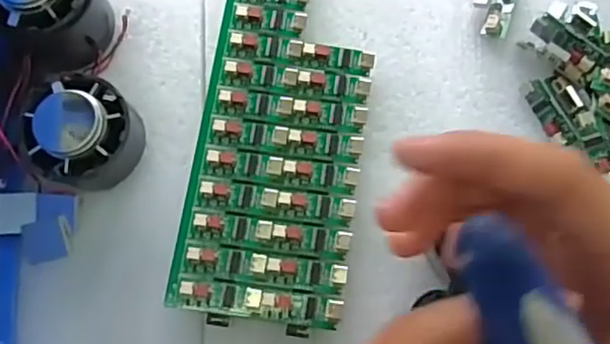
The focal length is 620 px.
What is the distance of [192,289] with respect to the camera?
0.296 metres

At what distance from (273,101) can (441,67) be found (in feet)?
0.308

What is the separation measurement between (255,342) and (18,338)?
0.115 m

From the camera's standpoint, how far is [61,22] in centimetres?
29.8

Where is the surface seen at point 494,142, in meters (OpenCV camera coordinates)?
(0.051, -0.008, 0.164)

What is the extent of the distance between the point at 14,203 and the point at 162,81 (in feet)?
0.321

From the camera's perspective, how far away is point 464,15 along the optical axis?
33.5 centimetres

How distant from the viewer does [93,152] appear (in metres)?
0.292

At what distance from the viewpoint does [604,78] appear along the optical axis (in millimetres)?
308

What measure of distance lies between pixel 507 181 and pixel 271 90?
0.580 feet

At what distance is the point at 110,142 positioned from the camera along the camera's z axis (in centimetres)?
29.6

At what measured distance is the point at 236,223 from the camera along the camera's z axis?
30.3cm

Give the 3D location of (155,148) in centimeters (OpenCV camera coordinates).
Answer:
(-7.8, -1.3, 32.9)

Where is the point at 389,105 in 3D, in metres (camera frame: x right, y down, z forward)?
(0.045, -0.036, 0.323)

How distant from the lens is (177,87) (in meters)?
0.335

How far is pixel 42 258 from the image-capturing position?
316 mm

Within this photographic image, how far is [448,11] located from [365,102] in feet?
0.247
